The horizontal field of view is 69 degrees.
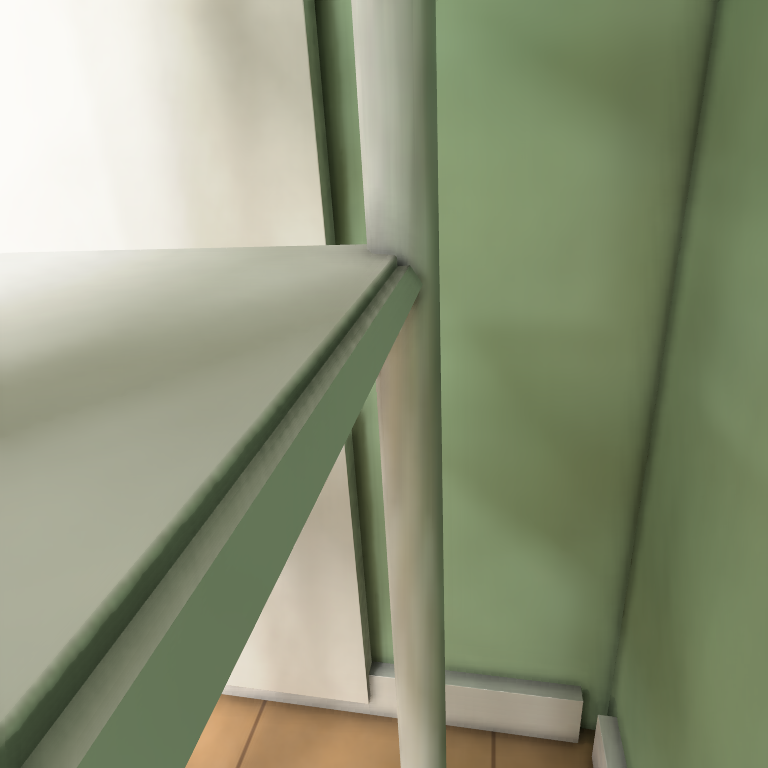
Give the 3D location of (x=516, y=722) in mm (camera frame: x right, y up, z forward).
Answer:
(241, -615, 1017)

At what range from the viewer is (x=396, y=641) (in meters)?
0.492

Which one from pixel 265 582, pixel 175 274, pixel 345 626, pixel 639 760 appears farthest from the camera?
pixel 345 626

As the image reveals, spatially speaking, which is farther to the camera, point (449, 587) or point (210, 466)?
point (449, 587)

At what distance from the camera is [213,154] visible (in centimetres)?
69.0

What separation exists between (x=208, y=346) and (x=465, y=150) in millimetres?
568

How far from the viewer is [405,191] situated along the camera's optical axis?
0.334 metres

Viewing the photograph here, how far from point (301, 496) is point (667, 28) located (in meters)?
0.688

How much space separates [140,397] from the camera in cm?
16.5

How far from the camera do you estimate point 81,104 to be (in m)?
0.694

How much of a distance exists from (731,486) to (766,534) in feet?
0.240

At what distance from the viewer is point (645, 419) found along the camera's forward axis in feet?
2.535

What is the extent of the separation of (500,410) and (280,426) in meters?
0.678

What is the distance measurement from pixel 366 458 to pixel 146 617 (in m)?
0.790

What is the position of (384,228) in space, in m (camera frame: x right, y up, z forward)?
(0.000, 0.096, 0.346)

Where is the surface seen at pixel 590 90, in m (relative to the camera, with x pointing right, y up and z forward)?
(0.232, 0.330, 0.629)

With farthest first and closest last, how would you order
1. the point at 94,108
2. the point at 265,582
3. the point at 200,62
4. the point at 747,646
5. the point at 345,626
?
the point at 345,626 > the point at 94,108 > the point at 200,62 > the point at 747,646 > the point at 265,582

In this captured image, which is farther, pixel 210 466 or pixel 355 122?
pixel 355 122

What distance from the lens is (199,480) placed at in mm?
122

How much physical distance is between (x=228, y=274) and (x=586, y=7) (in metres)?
0.536

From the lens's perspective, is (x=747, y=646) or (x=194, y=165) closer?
(x=747, y=646)

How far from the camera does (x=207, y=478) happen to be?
12.3 cm

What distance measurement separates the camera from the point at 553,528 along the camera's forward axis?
34.29 inches
